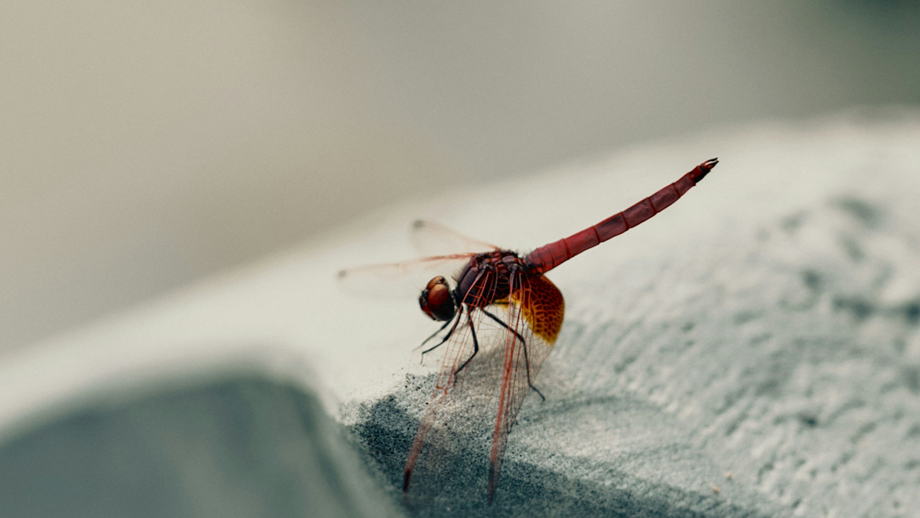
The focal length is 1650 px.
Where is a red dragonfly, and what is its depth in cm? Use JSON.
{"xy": [496, 320], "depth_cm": 17.1}
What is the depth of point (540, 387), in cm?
16.5
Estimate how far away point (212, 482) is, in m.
0.214
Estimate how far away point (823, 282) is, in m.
0.174
